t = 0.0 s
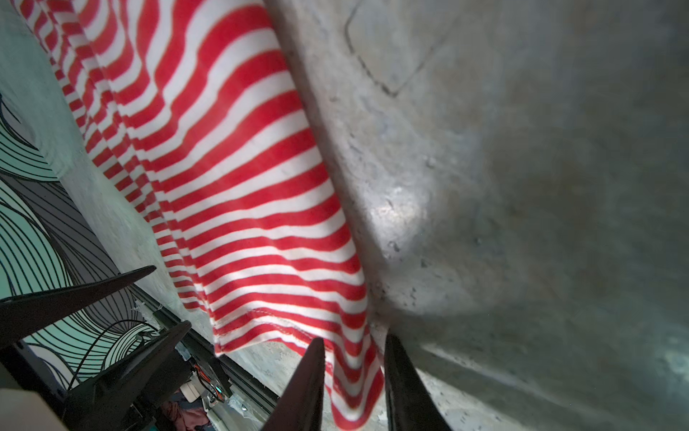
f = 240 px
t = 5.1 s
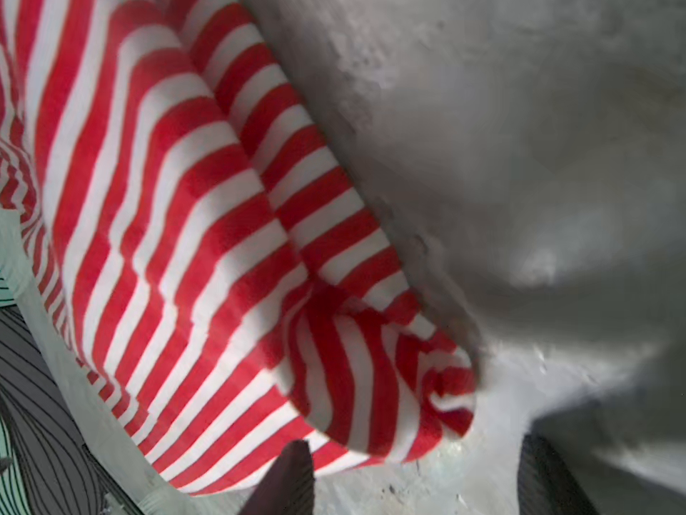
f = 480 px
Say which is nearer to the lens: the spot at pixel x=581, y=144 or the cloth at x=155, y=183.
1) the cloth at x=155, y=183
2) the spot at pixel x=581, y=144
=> 2
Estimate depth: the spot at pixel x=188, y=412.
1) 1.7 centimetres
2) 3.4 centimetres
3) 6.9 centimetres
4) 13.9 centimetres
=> 4
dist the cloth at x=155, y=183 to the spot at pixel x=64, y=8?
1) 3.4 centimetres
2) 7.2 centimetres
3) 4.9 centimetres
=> 1
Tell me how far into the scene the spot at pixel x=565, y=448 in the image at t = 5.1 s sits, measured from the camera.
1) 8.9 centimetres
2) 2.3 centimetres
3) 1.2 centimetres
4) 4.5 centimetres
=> 1
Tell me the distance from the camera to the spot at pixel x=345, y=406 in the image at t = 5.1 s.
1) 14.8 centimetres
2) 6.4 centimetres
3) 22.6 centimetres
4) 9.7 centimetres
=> 4
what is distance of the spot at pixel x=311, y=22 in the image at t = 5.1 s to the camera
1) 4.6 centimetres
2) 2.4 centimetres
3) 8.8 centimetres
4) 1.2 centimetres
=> 3
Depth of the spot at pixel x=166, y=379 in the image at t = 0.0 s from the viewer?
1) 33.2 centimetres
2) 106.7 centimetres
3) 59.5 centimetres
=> 1
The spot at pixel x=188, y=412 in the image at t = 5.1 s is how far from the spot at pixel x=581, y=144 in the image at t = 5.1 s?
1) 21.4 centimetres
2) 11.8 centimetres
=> 2
